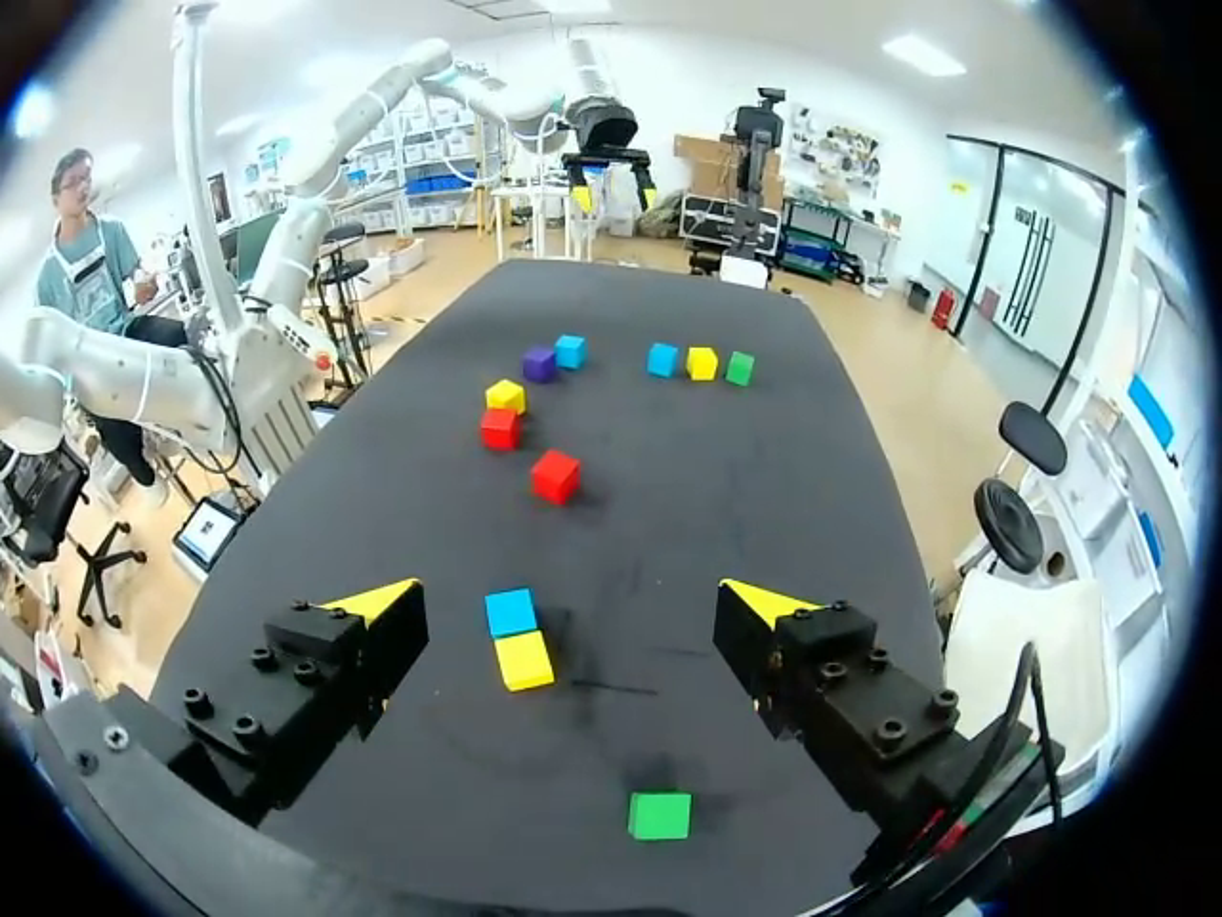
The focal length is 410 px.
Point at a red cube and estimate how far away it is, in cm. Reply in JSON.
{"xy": [558, 472], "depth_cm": 33.6}
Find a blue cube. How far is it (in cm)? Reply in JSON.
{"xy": [510, 610], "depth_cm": 24.4}
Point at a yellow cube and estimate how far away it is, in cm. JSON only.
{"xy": [524, 660], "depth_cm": 22.0}
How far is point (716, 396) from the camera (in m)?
0.474
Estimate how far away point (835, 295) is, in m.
3.032
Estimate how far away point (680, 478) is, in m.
0.376
